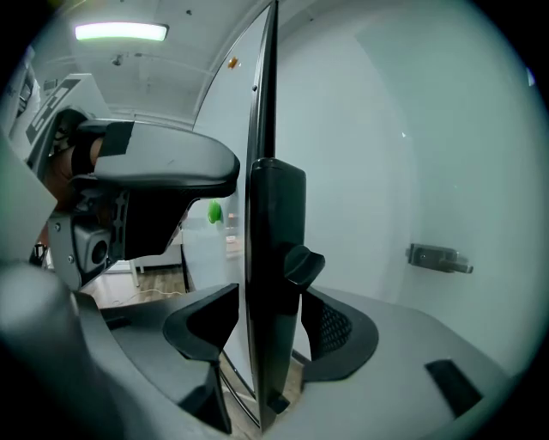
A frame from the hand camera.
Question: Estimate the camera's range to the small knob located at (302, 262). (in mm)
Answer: 74 mm.

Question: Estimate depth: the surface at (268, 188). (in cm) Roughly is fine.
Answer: 7 cm.

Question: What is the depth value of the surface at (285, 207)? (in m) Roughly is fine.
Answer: 0.07 m.

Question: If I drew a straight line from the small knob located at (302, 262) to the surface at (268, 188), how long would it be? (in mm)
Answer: 47 mm.

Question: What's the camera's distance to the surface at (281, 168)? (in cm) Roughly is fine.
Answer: 7 cm.

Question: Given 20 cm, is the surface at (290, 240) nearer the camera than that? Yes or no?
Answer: Yes.

